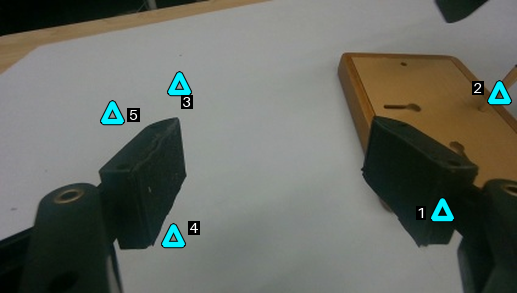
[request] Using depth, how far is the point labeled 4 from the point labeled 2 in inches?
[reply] Best guess: 10.4 inches.
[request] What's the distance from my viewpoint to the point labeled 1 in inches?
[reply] 2.9 inches from the camera.
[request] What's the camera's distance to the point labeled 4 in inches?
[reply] The camera is 6.2 inches from the point labeled 4.
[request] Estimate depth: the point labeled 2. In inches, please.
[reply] Its depth is about 8.1 inches.
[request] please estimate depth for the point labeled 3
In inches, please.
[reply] Approximately 10.3 inches.
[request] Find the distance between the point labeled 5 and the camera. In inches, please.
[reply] Estimated at 9.0 inches.
